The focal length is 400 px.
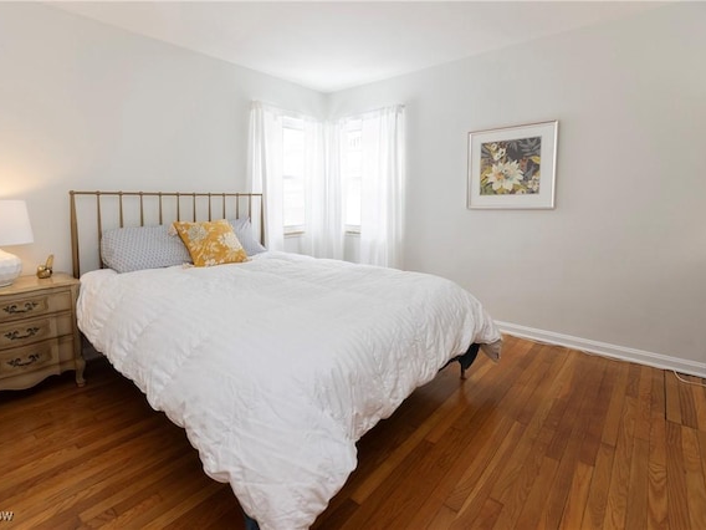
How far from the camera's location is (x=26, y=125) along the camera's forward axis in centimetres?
247

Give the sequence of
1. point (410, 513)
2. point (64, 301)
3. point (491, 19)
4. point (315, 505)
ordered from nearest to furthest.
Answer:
point (315, 505)
point (410, 513)
point (64, 301)
point (491, 19)

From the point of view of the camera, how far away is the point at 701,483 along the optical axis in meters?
1.71

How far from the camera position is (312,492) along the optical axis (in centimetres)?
117

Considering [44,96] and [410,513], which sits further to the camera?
[44,96]

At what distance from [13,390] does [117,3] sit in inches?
95.9

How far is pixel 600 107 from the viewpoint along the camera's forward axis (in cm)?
294

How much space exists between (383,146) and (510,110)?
3.99 feet

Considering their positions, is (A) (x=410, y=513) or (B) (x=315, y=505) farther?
(A) (x=410, y=513)

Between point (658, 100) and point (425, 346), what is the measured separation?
241cm

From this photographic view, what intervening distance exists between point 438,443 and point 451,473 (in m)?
0.21

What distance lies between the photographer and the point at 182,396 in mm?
1417

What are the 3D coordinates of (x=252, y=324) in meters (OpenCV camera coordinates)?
(-0.40, 0.24, 1.58)

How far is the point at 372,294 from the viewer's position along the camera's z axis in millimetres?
2074

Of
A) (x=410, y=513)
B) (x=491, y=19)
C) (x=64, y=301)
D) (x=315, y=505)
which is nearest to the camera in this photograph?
(x=315, y=505)

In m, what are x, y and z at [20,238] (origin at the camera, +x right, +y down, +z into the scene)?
(-1.88, -0.15, 2.20)

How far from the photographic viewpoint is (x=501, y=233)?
11.5 ft

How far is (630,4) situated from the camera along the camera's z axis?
2.65 meters

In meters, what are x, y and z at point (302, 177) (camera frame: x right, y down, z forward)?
(-0.56, -0.96, 4.34)

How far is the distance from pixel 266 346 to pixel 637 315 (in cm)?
282

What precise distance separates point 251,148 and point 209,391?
292 centimetres

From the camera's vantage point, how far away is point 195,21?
276 centimetres

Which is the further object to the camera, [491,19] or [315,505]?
[491,19]
